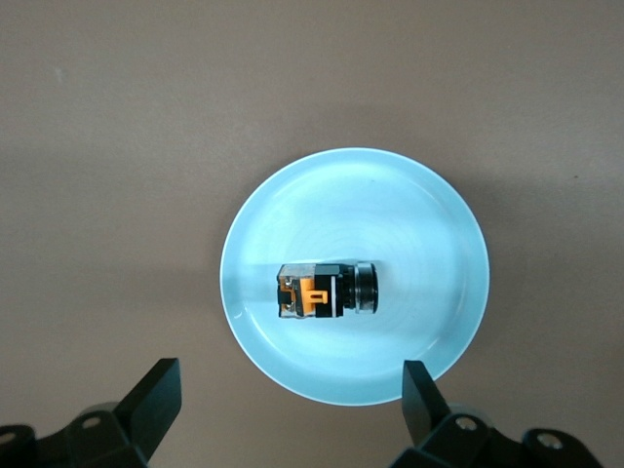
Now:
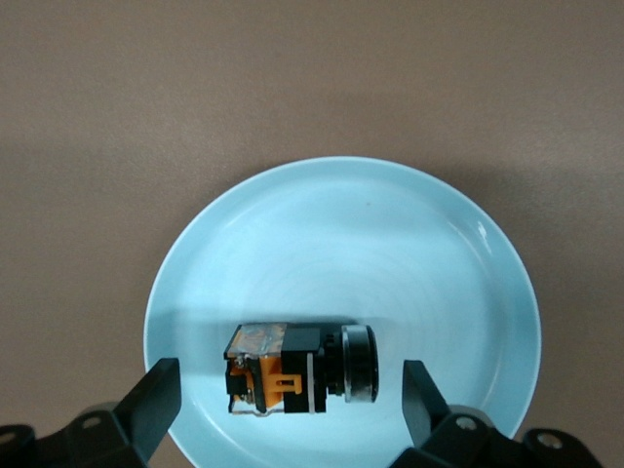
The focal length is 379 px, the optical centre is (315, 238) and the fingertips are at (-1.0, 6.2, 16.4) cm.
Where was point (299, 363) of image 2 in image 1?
[326, 282]
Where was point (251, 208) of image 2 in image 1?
[292, 183]
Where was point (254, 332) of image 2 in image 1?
[294, 267]
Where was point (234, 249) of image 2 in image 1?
[280, 211]
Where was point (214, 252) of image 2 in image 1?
[267, 213]
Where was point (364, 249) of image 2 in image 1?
[370, 212]
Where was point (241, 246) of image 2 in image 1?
[285, 209]
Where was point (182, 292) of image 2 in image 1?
[245, 241]
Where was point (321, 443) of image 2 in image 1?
[338, 348]
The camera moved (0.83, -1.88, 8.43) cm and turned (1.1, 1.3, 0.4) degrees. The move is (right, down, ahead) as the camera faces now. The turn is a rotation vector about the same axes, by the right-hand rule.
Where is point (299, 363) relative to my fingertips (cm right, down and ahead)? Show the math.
In image 1: (326, 282)
Lens distortion: small
Without the rotation = (326, 282) rotated by (-1.1, -1.3, -0.4) degrees = (318, 289)
Disparity in y = 289 - 363 = -74 px
Pixels from centre = 289 - 238 = 51 px
Depth = (focal length * move down - pixels from centre * move ahead) / disparity = (379 * (-1.88) - 51 * 8.43) / (-74) = (-712.52 - 429.93) / (-74) = -1142.45 / (-74) = 15.4 cm
Right of the camera = (x - centre x) * depth / focal length = (299 - 315) * 15.4 / 379 = -0.7 cm
Down from the camera = (y - centre y) * depth / focal length = (363 - 238) * 15.4 / 379 = 5.1 cm
Offset = (right, down, depth) - fingertips = (-0.7, 5.1, 15.4) - (-1.0, 6.2, 16.4) = (0.3, -1.1, -1.0) cm
Would closing now pinch that exact spot? maybe
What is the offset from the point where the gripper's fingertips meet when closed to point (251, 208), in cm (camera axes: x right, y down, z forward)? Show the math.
In image 1: (292, 183)
Lens distortion: small
Without the rotation = (292, 183) rotated by (-1.1, -1.3, -0.4) degrees = (283, 191)
Disparity in x = 283 - 251 = 32 px
Pixels from centre = 283 - 315 = -32 px
Depth = (focal length * move right - pixels from centre * move ahead) / disparity = (379 * 0.83 - (-32) * 8.43) / 32 = (314.57 - (-269.76)) / 32 = 584.33 / 32 = 18.3 cm
Right of the camera = (x - centre x) * depth / focal length = (251 - 315) * 18.3 / 379 = -3.1 cm
Down from the camera = (y - centre y) * depth / focal length = (208 - 238) * 18.3 / 379 = -1.4 cm
Offset = (right, down, depth) - fingertips = (-3.1, -1.4, 18.3) - (-1.0, 6.2, 16.4) = (-2.1, -7.6, 1.9) cm
Would closing now pinch that exact spot? no
